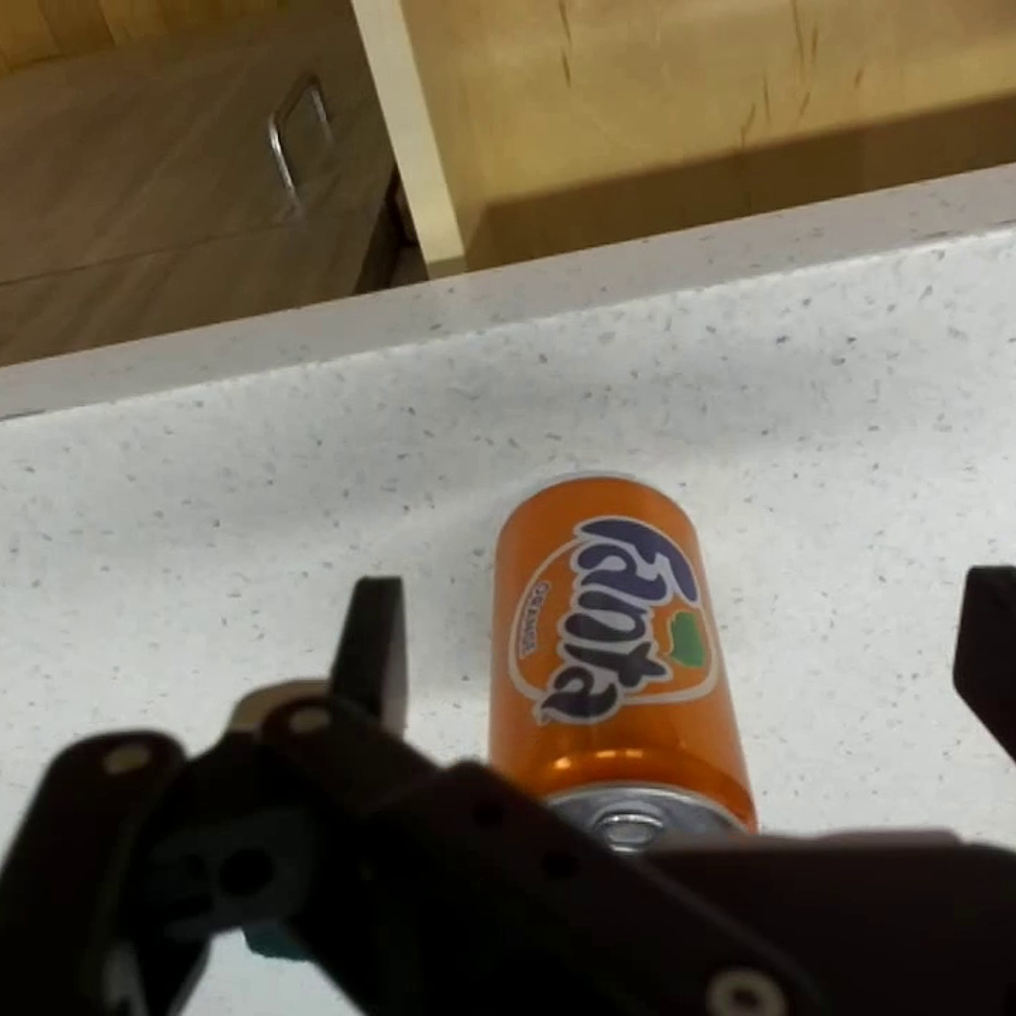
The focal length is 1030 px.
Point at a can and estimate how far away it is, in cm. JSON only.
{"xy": [600, 623], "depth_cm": 22.8}
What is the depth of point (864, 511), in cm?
28.2
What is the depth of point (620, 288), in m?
0.255
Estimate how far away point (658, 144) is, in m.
0.379
